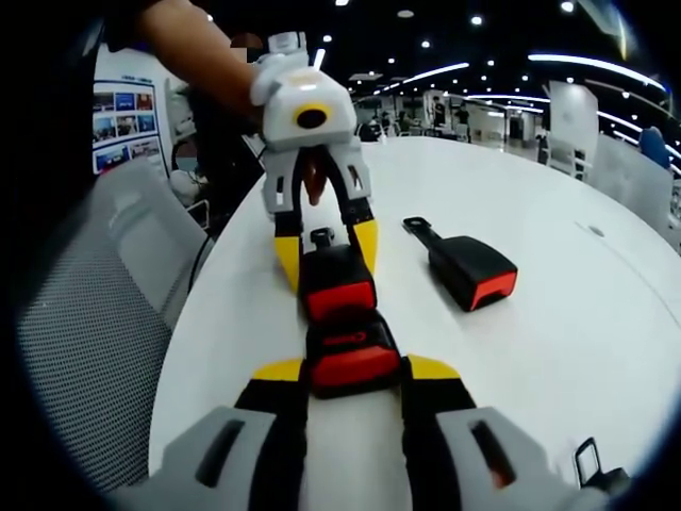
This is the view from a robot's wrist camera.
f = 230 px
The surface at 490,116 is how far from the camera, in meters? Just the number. 4.119
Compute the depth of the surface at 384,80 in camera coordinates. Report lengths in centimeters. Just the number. 475.5
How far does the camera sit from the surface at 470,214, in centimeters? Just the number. 28.0
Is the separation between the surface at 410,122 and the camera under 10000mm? Yes.
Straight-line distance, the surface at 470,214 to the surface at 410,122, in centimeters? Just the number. 612.3
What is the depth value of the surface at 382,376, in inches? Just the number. 4.0
